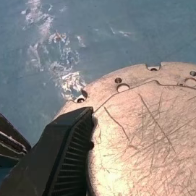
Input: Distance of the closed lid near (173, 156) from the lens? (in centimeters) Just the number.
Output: 8.7
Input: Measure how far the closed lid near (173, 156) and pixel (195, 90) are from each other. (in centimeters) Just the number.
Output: 2.9
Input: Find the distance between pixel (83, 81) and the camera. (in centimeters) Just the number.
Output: 16.9
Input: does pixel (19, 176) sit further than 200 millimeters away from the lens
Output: no
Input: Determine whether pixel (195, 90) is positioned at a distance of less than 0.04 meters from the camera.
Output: no
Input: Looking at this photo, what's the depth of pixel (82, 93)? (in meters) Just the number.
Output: 0.118
